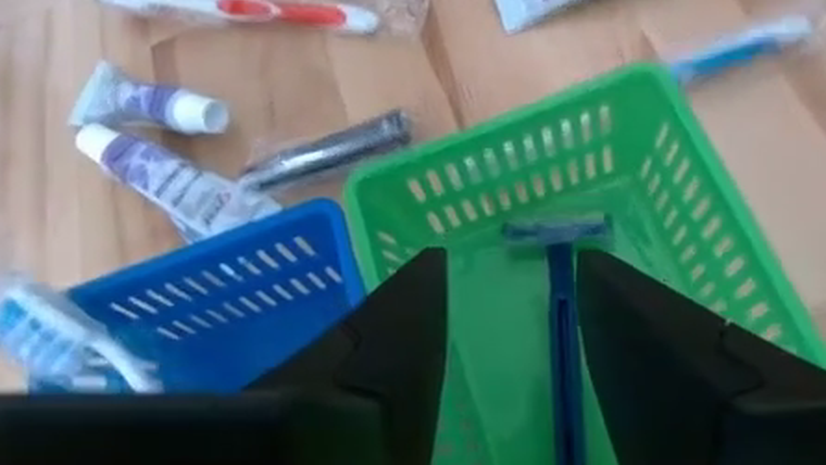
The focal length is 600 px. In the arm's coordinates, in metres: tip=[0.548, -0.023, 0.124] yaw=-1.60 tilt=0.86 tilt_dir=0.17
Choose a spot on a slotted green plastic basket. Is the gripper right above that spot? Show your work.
Slotted green plastic basket: at (691, 208)
Spot straight below the gripper: (563, 384)
Gap right in the image ≈ 0.047 m
Gap up in the image ≈ 0.047 m
Image right, in the arm's axes = (cos(yaw), sin(yaw)) = (cos(-1.60), sin(-1.60)) = (-0.029, -1.000)
Image up, in the arm's axes = (-sin(yaw), cos(yaw)) = (1.000, -0.029)
Move = gap right · image right + gap up · image up = 0.047 · (-0.029, -1.000) + 0.047 · (1.000, -0.029) = (0.046, -0.048) m
Target = tip + move = (0.548, -0.023) + (0.046, -0.048) = (0.594, -0.071) m
Distance to move = √(0.046² + (-0.048)²) = 0.066 m
Lined up (within 0.02 m)? 0.066 ≥ 0.02, so no
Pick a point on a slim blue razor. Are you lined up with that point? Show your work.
Slim blue razor: at (560, 319)
Spot straight below the gripper: (563, 384)
Gap right in the image ≈ 0.000 m
Gap up in the image ≈ 0.022 m
Image right, in the arm's axes = (cos(yaw), sin(yaw)) = (cos(-1.60), sin(-1.60)) = (-0.029, -1.000)
Image up, in the arm's axes = (-sin(yaw), cos(yaw)) = (1.000, -0.029)
Move = gap right · image right + gap up · image up = 0.000 · (-0.029, -1.000) + 0.022 · (1.000, -0.029) = (0.022, -0.001) m
Target = tip + move = (0.548, -0.023) + (0.022, -0.001) = (0.570, -0.024) m
Distance to move = √(0.022² + (-0.001)²) = 0.022 m
Lined up (within 0.02 m)? 0.022 ≥ 0.02, so no
